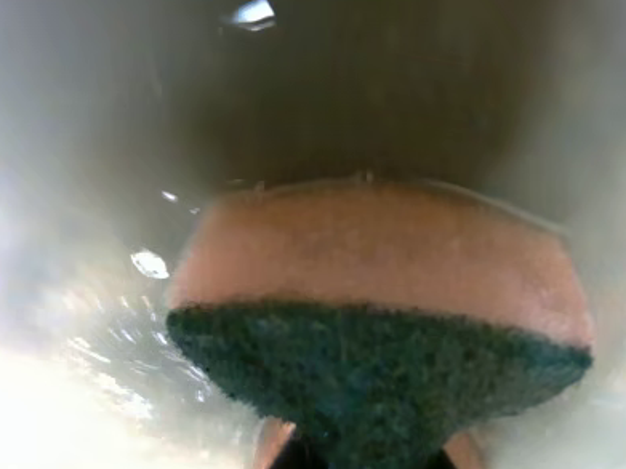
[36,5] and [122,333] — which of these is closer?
[36,5]

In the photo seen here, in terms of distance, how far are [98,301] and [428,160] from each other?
0.203 feet

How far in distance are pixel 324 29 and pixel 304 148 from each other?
0.64 inches

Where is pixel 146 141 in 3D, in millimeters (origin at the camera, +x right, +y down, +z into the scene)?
(-23, -13, 75)

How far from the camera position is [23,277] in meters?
0.092

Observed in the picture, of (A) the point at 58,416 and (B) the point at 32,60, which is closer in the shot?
(B) the point at 32,60

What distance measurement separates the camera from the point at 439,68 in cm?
6.6

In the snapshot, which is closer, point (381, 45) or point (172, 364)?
point (381, 45)

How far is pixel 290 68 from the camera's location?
2.67 inches

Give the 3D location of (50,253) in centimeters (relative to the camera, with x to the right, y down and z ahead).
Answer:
(-4.2, 0.3, 8.8)

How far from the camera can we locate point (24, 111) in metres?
0.074

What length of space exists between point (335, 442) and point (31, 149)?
0.059 m

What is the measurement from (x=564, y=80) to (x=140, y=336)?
0.271 feet

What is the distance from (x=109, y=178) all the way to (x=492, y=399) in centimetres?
6.3

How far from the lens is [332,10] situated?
0.207 ft

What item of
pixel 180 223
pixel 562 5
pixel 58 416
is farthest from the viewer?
pixel 58 416

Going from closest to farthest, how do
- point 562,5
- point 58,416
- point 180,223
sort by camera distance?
point 562,5, point 180,223, point 58,416

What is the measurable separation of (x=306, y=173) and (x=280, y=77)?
0.047 ft

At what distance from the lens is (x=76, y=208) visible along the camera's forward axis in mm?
83

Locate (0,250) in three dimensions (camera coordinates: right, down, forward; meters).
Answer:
(-0.050, 0.003, 0.088)

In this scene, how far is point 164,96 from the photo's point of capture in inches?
2.81

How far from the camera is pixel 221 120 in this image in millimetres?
73

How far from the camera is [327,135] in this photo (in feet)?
0.238
